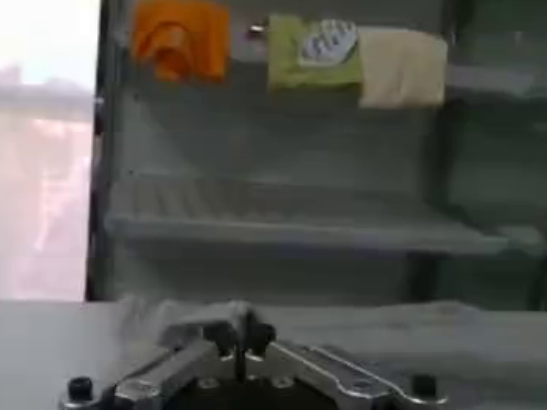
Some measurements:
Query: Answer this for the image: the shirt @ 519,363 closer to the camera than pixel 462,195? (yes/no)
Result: Yes.
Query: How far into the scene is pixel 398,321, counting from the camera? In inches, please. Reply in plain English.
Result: From where the picture was taken, pixel 398,321 is about 21.5 inches away.
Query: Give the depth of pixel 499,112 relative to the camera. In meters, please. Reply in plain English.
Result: The distance between the lens and pixel 499,112 is 1.501 meters.
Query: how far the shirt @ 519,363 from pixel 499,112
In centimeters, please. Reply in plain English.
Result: The real-world distance between the shirt @ 519,363 and pixel 499,112 is approximately 114.7 centimeters.
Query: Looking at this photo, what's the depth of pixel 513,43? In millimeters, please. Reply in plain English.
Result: Pixel 513,43 has a depth from the camera of 1307 millimeters.
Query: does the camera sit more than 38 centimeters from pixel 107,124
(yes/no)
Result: Yes.
